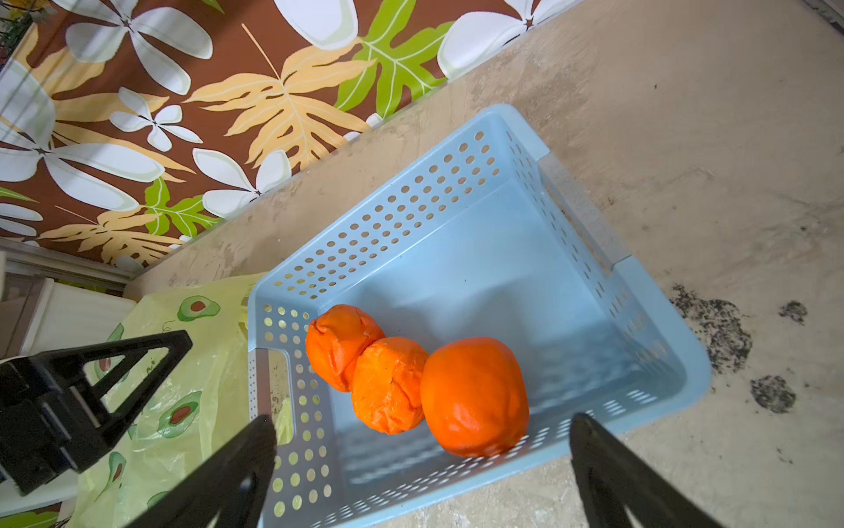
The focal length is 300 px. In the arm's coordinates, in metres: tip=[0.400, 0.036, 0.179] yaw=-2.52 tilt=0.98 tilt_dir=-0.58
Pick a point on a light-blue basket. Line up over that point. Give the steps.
Light-blue basket: pixel (479, 248)
Going straight down, the gripper lands at: (503, 421)
Gap right in the picture ≈ -0.021 m
Gap up in the picture ≈ 0.138 m
Picture right, in the arm's axes = (cos(yaw), sin(yaw)) = (cos(-2.52), sin(-2.52)) = (-0.813, -0.582)
Picture up, in the arm's axes = (-sin(yaw), cos(yaw)) = (0.582, -0.813)
Move = gap right × picture right + gap up × picture up = -0.021 × (-0.813, -0.582) + 0.138 × (0.582, -0.813) = (0.097, -0.100) m
Target = tip + move = (0.400, 0.036) + (0.097, -0.100) = (0.497, -0.064) m
Distance to move = √(0.097² + (-0.100)²) = 0.139 m
Lined up before moving (within 0.02 m)? 0.139 ≥ 0.02, so no
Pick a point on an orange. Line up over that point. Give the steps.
Orange: pixel (476, 409)
Going straight down, the gripper lands at: (503, 421)
Gap right in the picture ≈ -0.013 m
Gap up in the picture ≈ 0.006 m
Picture right, in the arm's axes = (cos(yaw), sin(yaw)) = (cos(-2.52), sin(-2.52)) = (-0.813, -0.582)
Picture up, in the arm's axes = (-sin(yaw), cos(yaw)) = (0.582, -0.813)
Move = gap right × picture right + gap up × picture up = -0.013 × (-0.813, -0.582) + 0.006 × (0.582, -0.813) = (0.014, 0.003) m
Target = tip + move = (0.400, 0.036) + (0.014, 0.003) = (0.414, 0.039) m
Distance to move = √(0.014² + 0.003²) = 0.014 m
Lined up before moving (within 0.02 m)? 0.014 < 0.02, so yes
